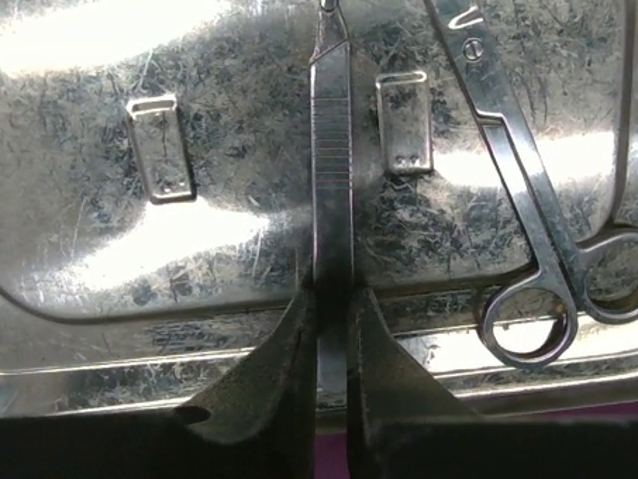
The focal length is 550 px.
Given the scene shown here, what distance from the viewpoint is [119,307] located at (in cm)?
15.4

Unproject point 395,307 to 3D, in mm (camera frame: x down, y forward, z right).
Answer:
(18, 149, 21)

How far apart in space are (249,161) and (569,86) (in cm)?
8.0

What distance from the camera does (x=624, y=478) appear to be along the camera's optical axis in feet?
0.101

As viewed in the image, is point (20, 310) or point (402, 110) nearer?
point (402, 110)

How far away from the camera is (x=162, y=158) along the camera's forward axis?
13.7cm

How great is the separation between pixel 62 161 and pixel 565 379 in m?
0.147

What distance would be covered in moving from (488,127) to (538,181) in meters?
0.020

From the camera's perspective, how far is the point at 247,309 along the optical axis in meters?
0.152

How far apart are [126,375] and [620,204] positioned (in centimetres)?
14.3

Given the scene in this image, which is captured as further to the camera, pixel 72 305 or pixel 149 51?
pixel 72 305

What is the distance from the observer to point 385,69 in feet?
0.411

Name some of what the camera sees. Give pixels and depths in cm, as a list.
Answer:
- scissors [516,158]: 13.2 cm
- thin handle [330,130]: 13.0 cm

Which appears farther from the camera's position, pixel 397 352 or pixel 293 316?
pixel 293 316

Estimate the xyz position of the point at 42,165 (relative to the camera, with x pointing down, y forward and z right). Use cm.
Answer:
(-1.8, 14.0, -6.8)

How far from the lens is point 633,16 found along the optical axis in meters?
0.117

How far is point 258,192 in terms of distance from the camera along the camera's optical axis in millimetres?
139

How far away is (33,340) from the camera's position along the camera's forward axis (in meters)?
0.160
